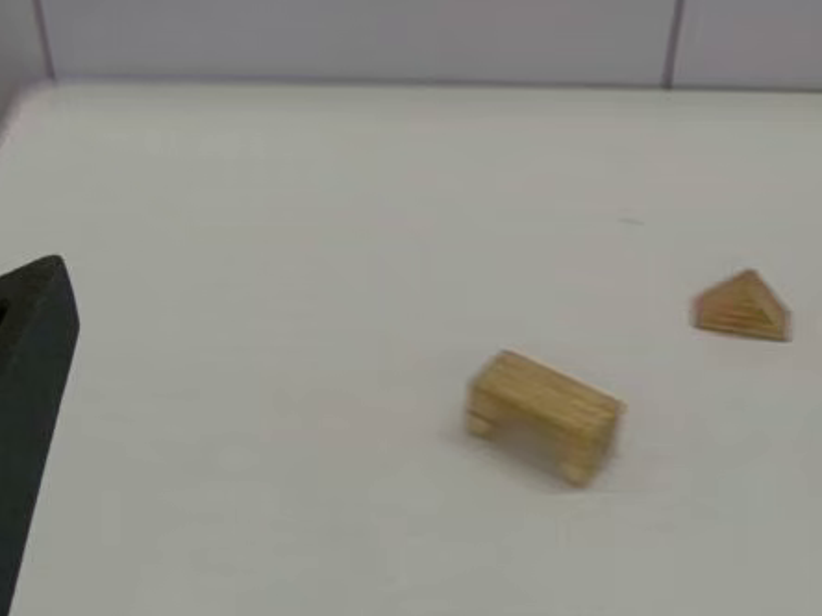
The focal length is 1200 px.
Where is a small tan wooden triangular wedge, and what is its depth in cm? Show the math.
Pixel: (747, 306)
Opposite edges: (695, 298), (786, 308)
Apparent size = sqrt((786 - 695)**2 + (308 - 298)**2) = 92 px
True size ~ 4.4 cm
Depth = focal length * true size / apparent size = 1200 * 4.4 / 92 = 57.4 cm
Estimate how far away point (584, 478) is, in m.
0.507
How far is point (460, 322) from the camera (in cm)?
58.6
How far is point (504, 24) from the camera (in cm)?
73.8
